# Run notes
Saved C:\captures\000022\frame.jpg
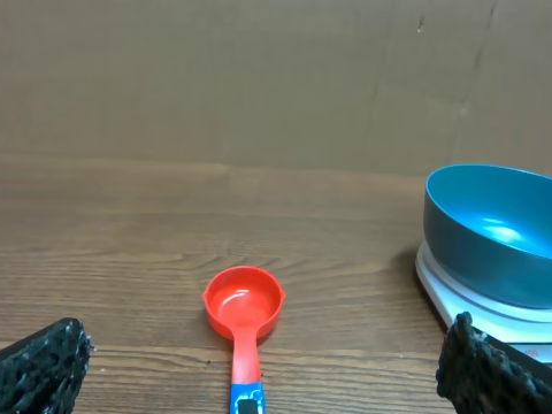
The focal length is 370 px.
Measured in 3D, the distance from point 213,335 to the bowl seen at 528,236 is 333mm.
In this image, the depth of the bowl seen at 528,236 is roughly 388mm.
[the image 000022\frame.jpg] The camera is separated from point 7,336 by 290mm.
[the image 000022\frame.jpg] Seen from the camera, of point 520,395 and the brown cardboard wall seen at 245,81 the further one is the brown cardboard wall seen at 245,81.
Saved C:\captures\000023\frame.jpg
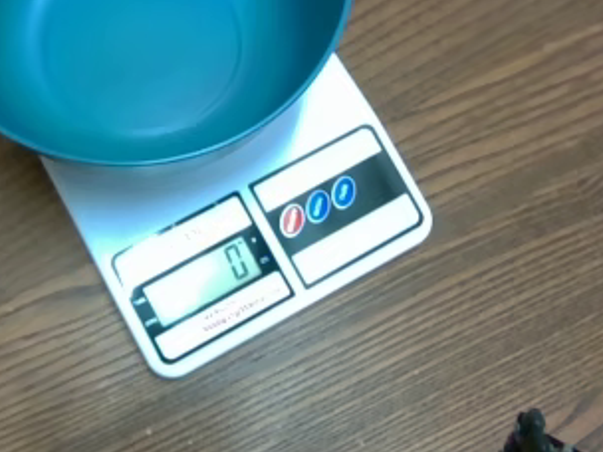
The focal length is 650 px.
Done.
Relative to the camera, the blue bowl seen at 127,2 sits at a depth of 298mm.
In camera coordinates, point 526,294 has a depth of 337mm.
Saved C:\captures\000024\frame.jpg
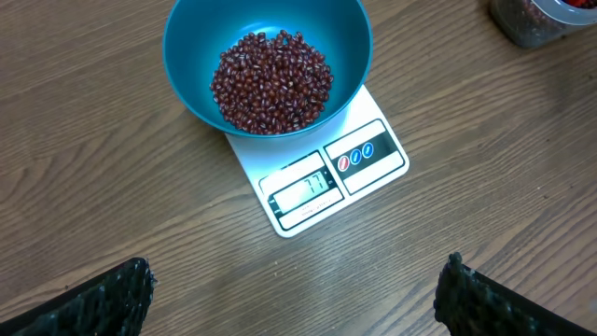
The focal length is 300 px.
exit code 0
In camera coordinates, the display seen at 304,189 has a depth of 298mm.
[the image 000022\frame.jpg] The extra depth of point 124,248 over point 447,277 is 62mm.
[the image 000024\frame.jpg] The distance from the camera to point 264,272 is 296mm.
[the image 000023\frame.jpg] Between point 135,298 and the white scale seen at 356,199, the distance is 114mm.
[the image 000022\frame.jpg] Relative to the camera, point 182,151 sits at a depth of 612mm.
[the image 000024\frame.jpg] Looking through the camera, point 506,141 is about 332mm away.
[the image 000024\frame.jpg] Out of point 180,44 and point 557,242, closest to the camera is point 180,44.
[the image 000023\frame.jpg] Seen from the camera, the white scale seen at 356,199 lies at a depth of 315mm.
